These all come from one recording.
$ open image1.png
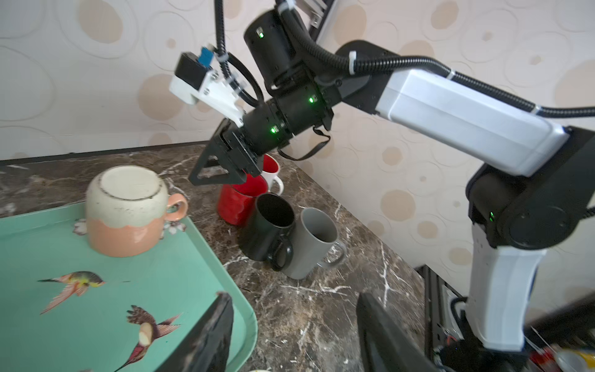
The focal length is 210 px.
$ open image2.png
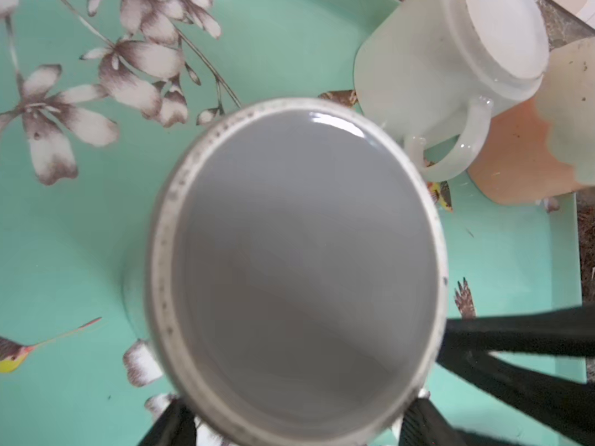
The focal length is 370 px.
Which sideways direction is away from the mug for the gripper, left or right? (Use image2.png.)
left
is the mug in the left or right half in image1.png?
left
